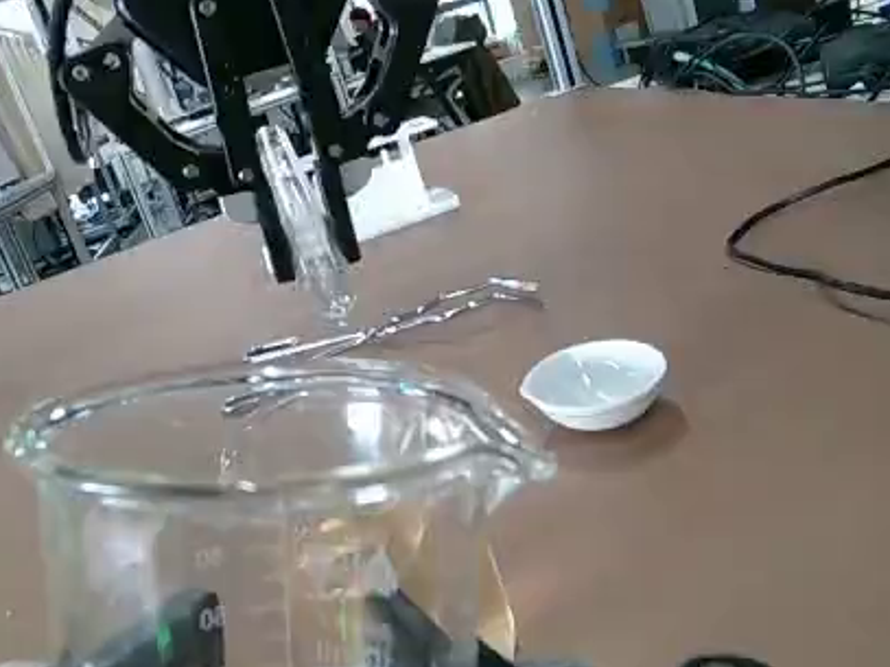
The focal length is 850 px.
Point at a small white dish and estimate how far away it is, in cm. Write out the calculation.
Pixel: (593, 388)
Endpoints: (521, 385), (661, 385)
Span in the image = 661 - 521 = 140 px
Real span ~ 6.6 cm
Depth = focal length * real span / span in the image = 850 * 6.6 / 140 = 40.1 cm
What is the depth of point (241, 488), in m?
0.116
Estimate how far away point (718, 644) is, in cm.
26.5
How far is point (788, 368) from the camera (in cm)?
40.1
